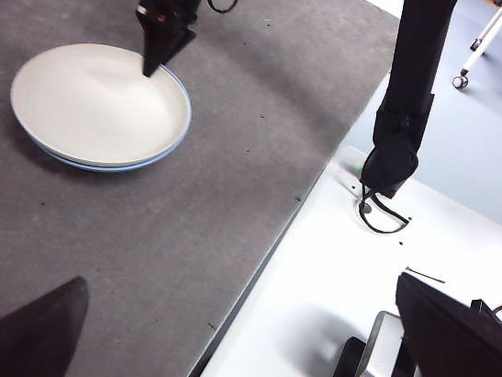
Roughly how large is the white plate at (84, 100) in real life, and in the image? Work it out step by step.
Real size ≈ 21.4 cm
Edges: (12, 106), (190, 106)
Size in the image = 190 - 12 = 178 px
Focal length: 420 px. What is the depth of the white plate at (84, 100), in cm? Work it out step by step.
Distance = focal length * real size / size in the image = 420 * 21.4 / 178 = 50.5 cm
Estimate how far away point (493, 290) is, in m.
0.566
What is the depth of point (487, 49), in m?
2.499
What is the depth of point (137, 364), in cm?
42.0
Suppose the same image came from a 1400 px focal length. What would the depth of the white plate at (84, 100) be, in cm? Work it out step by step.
Distance = focal length * real size / size in the image = 1400 * 21.4 / 178 = 168.3 cm
